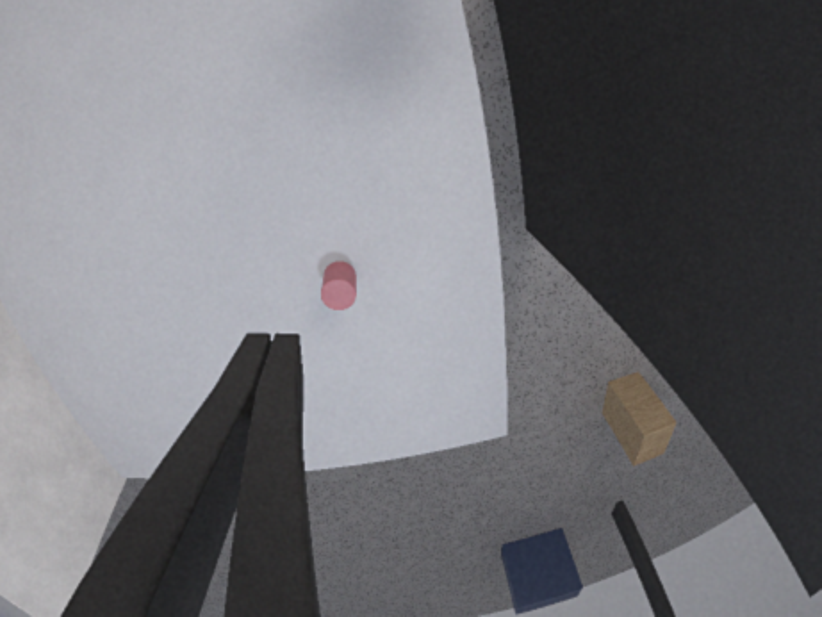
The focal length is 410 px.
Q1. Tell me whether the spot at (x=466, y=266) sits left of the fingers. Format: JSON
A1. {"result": false}

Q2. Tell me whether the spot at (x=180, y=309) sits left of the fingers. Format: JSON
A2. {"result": true}

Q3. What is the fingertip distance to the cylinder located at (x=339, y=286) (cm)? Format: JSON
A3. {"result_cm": 31.7}

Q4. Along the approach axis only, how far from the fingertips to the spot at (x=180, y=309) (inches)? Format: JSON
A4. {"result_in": 13.4}

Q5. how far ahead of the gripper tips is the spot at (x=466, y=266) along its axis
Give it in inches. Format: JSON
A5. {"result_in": 13.5}

